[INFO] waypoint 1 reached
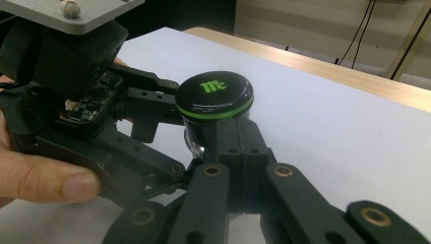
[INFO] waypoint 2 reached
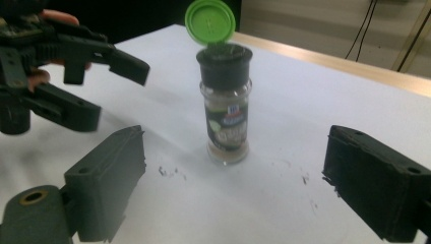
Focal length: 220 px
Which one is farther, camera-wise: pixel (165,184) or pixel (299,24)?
Pixel (299,24) sits farther back.
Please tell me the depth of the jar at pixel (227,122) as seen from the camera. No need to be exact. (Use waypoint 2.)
182 mm, roughly.
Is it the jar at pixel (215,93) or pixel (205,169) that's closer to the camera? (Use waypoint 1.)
The nearer one is pixel (205,169).
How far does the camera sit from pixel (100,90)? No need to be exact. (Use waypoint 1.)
I'd estimate 111 mm.
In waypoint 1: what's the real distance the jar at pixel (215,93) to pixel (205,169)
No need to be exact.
They're about 47 mm apart.
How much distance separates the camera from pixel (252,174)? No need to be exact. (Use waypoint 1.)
Roughly 91 mm.
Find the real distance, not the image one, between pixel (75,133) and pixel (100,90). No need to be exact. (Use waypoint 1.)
They're about 28 mm apart.
